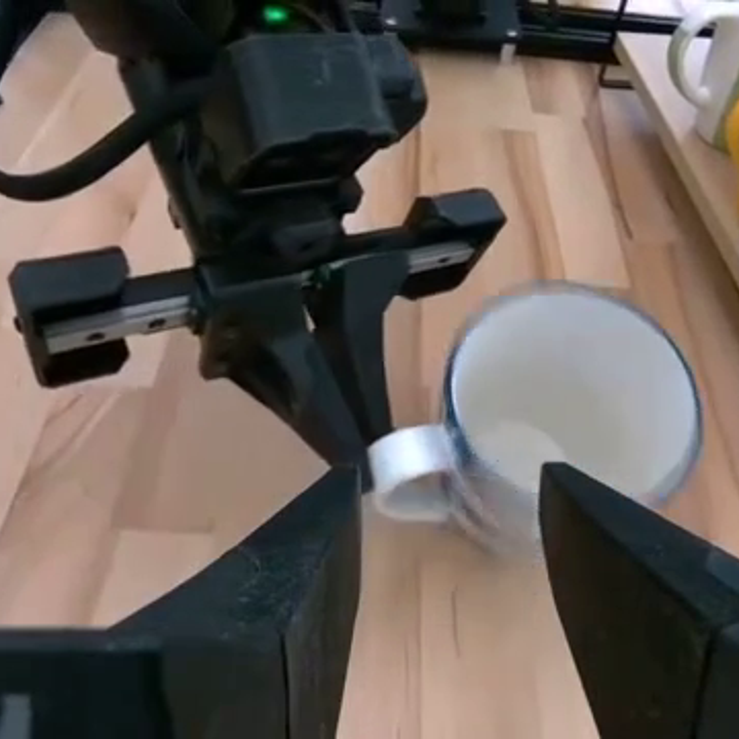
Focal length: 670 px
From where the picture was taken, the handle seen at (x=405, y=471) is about 0.215 m away.
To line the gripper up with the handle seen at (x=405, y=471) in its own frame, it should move 0.007 m to the left and 0.050 m down.
